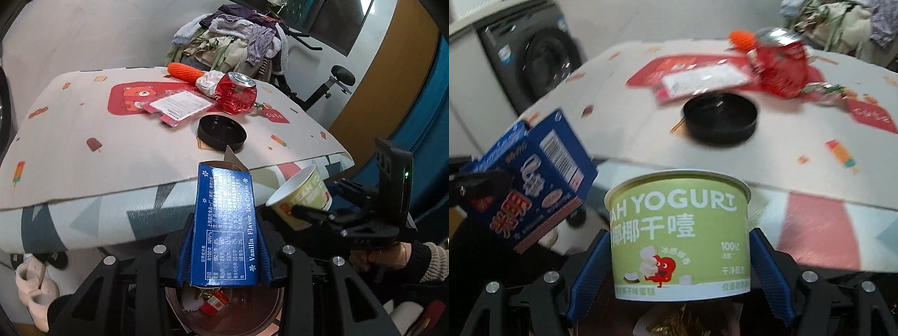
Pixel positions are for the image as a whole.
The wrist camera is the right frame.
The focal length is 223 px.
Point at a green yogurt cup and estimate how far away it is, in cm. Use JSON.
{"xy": [681, 237], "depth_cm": 8.2}
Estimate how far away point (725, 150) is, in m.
0.232
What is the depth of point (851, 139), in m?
0.212
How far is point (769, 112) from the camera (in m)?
0.266
